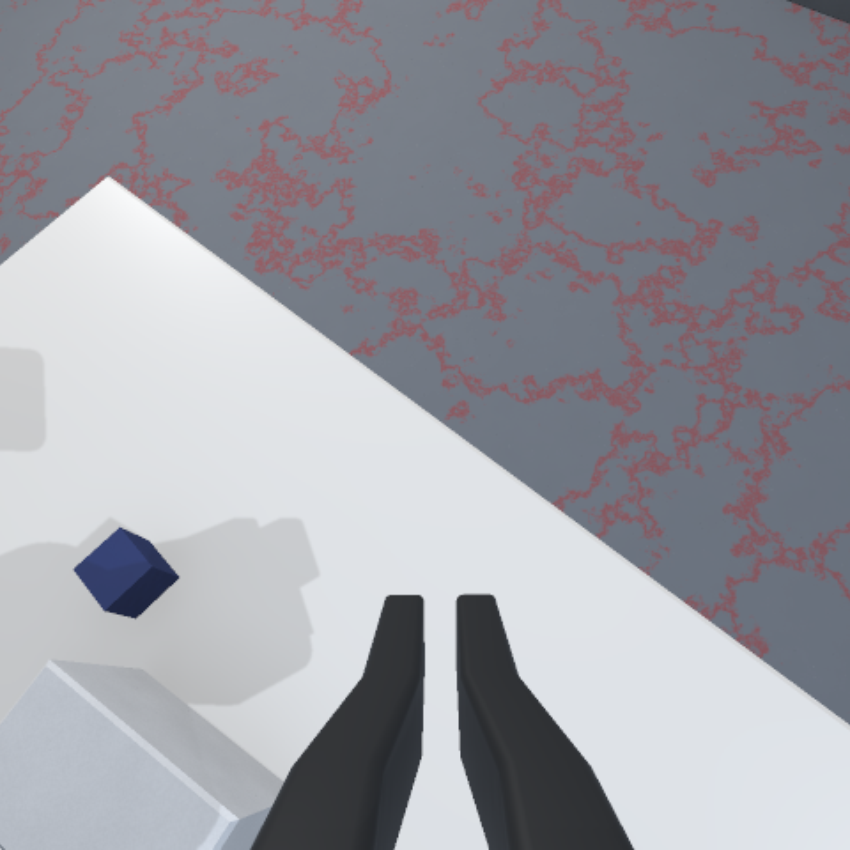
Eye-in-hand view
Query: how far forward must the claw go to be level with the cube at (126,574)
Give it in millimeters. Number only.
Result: 77
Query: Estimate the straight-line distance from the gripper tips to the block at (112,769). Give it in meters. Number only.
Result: 0.099
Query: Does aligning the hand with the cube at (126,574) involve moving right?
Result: nope
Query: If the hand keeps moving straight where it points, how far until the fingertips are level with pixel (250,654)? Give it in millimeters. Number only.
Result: 75
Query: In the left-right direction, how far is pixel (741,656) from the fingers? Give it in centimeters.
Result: right 9.8
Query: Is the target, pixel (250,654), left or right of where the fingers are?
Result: left
